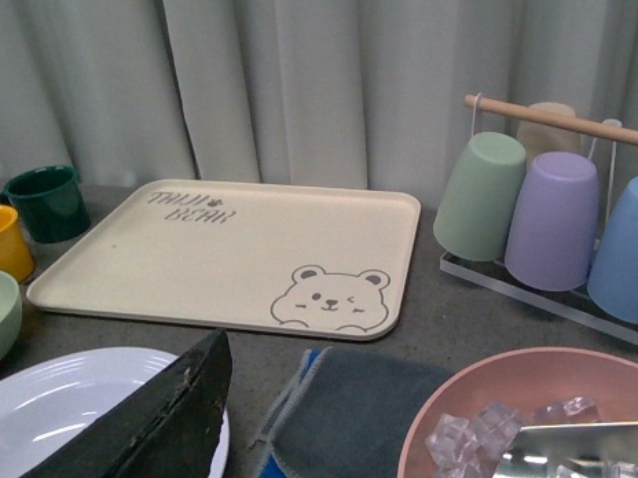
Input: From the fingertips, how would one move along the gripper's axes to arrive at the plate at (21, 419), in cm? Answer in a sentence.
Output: Reaching the plate at (21, 419) means the fingers travel 28.6 cm left, 25.6 cm down and 19.5 cm forward.
